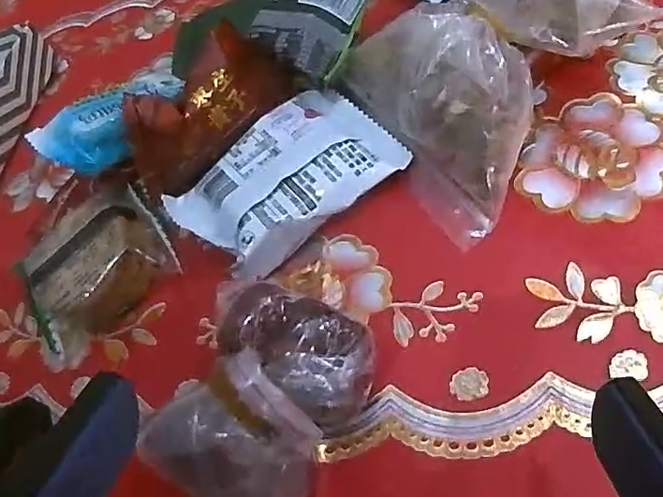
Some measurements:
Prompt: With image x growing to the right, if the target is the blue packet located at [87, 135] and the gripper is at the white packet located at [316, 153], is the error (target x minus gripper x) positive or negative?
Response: negative

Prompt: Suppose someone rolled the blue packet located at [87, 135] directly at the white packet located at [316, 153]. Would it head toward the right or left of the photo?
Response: right

